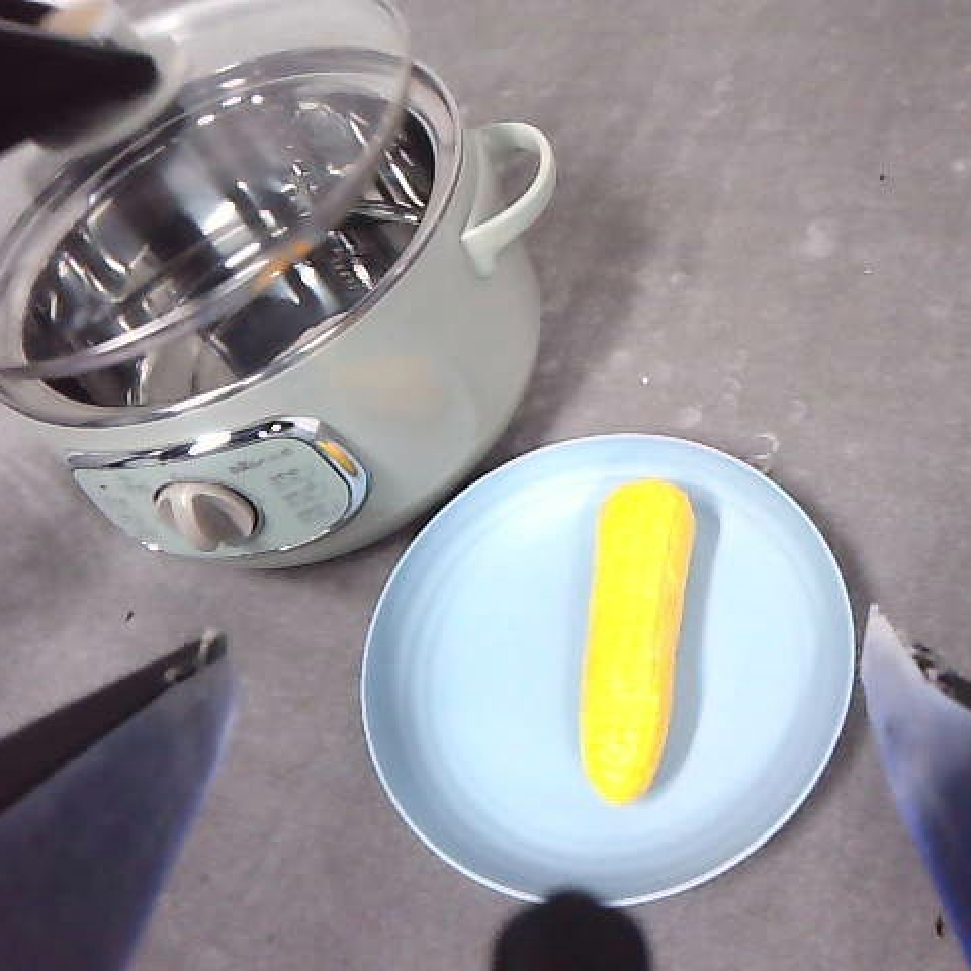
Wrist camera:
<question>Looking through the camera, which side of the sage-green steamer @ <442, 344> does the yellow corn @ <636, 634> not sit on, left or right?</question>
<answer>left</answer>
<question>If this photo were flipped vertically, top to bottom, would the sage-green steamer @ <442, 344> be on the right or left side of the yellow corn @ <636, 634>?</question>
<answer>left</answer>
